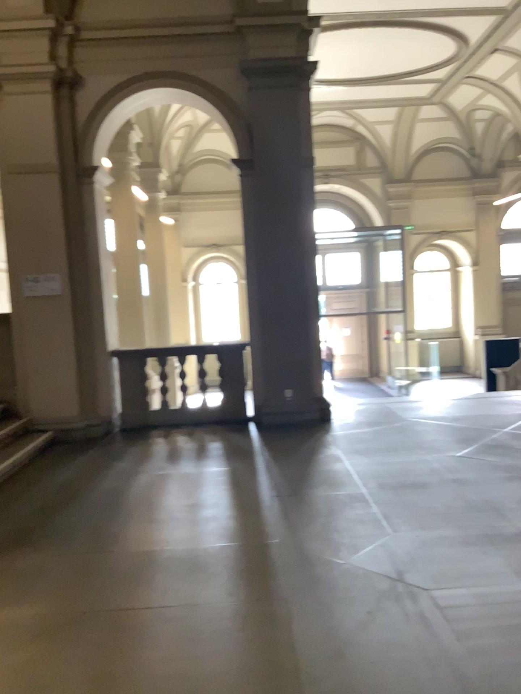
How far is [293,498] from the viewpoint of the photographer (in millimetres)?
4410

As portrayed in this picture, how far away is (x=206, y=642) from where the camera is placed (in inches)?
104

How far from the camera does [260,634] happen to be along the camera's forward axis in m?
2.69

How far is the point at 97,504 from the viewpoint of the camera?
4.50m

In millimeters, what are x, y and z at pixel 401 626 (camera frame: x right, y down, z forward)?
(656, 1323, 2684)

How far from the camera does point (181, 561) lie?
137 inches

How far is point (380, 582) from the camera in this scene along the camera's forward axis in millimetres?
3080

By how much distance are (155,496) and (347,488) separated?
1526mm

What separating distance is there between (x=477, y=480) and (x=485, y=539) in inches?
42.2

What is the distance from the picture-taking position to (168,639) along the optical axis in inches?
105

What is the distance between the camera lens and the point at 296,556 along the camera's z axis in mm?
3459

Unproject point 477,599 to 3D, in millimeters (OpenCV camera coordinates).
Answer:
(1080, 1286, 2881)

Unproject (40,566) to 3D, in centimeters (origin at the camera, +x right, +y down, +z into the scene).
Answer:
(-131, 136, 349)

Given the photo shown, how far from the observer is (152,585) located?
3191 millimetres
